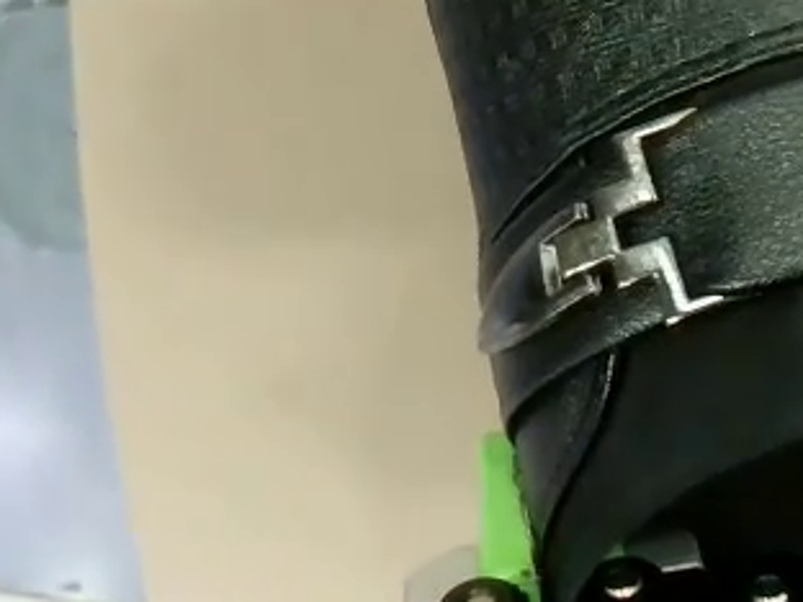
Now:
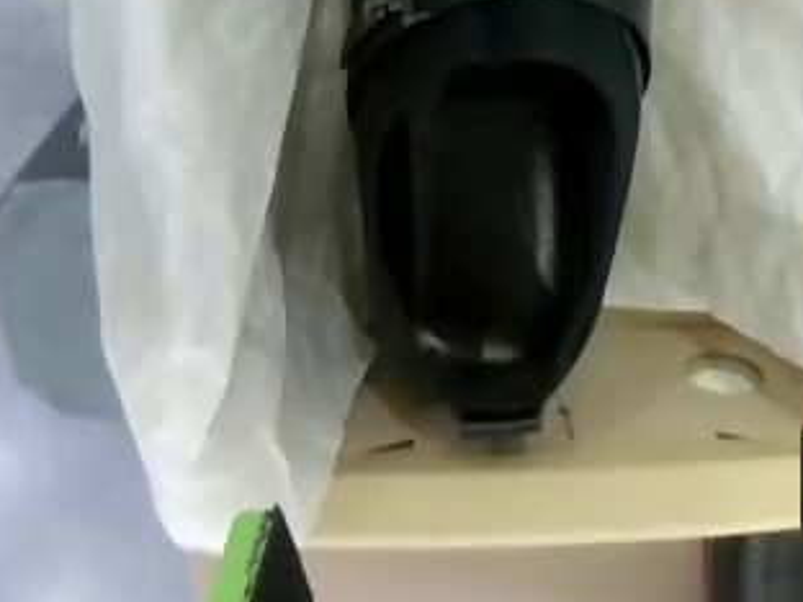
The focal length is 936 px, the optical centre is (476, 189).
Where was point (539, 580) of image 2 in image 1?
[429, 192]
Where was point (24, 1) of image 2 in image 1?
out of view
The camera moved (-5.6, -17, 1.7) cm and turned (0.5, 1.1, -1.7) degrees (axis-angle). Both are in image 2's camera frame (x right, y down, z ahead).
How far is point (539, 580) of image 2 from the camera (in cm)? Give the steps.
Same point in image 1: (429, 192)
Lens distortion: too large to triangulate
Estimated depth ≈ 39.2 cm
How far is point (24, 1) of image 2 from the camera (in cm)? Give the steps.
Same point in image 1: out of view, so can't triangulate
Estimated depth ≈ 114.5 cm
